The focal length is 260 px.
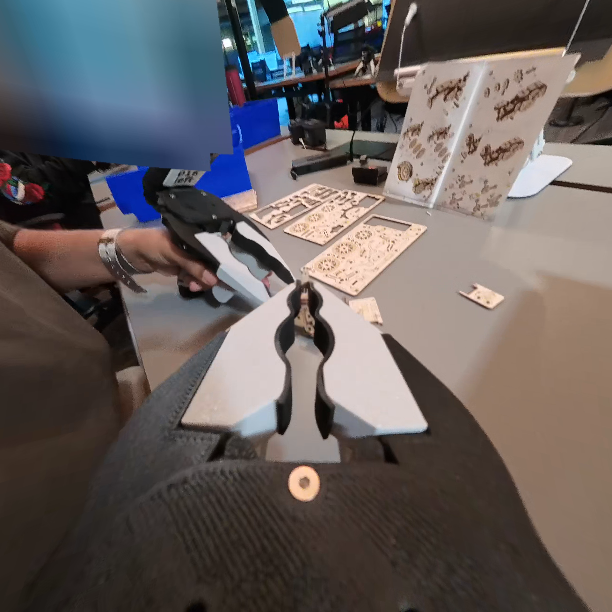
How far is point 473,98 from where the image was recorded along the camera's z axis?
0.32 metres

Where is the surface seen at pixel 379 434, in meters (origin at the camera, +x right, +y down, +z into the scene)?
(0.018, 0.031, 0.063)

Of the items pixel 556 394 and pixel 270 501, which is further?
pixel 556 394

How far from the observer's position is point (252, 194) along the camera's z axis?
565 mm

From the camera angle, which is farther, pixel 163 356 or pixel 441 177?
pixel 441 177

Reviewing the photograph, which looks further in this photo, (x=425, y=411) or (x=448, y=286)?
(x=448, y=286)

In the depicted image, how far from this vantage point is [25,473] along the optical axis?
6.15 inches

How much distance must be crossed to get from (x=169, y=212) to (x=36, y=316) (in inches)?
5.50

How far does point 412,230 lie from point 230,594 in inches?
15.15

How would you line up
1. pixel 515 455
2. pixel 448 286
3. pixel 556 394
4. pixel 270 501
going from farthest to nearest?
pixel 448 286, pixel 556 394, pixel 515 455, pixel 270 501

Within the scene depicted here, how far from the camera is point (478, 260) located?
0.29 m

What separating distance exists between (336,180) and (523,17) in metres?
0.32

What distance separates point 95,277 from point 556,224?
0.57 meters

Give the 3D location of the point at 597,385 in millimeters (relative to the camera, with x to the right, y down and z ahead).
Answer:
(205, 56, 181)

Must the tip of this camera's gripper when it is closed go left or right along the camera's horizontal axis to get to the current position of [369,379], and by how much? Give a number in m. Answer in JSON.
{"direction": "right", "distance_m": 0.019}

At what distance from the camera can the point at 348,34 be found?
8.393ft

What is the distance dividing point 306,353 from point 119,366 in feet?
4.74

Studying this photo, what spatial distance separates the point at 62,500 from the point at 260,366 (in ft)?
0.66

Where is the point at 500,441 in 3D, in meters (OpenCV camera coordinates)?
(0.128, 0.089, 0.169)

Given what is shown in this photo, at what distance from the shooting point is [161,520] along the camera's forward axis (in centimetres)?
4.5

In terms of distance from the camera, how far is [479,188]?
338mm

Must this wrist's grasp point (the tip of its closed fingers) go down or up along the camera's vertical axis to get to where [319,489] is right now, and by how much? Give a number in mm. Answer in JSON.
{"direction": "down", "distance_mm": 50}

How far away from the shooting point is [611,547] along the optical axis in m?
0.13

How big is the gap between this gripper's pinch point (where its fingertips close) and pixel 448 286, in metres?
0.20

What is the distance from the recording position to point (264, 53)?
192.86 inches

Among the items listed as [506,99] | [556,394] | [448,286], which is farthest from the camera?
[506,99]

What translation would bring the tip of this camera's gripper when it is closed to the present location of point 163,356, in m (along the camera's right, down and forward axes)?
(-0.156, 0.070, 0.128)
